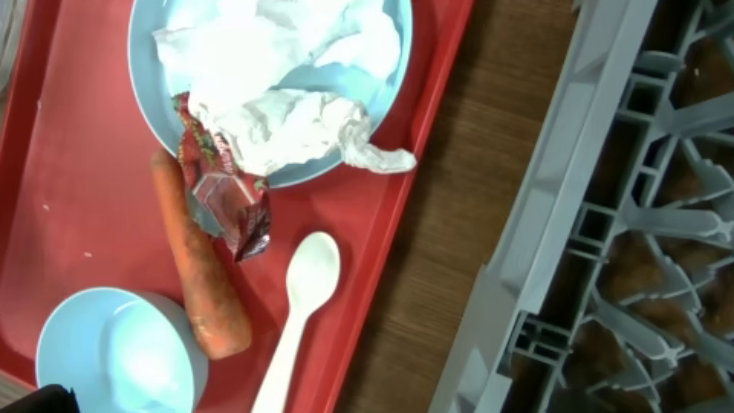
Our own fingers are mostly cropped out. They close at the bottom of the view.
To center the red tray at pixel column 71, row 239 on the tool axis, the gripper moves 18.2 centimetres to the left and 9.1 centimetres down.
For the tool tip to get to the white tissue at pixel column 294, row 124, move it 0.9 centimetres to the left, 0.8 centimetres up and 21.3 centimetres forward.
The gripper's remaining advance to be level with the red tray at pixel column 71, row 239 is 26.6 centimetres.
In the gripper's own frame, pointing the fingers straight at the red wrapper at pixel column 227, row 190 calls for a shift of 5.1 centimetres to the left and 3.4 centimetres down.
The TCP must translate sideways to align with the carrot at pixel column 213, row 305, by 6.1 centimetres to the left.
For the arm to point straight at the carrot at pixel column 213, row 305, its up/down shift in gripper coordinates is 10.1 centimetres down.
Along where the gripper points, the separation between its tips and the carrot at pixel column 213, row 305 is 19.1 centimetres.
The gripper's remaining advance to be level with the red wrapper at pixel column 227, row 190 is 21.6 centimetres.
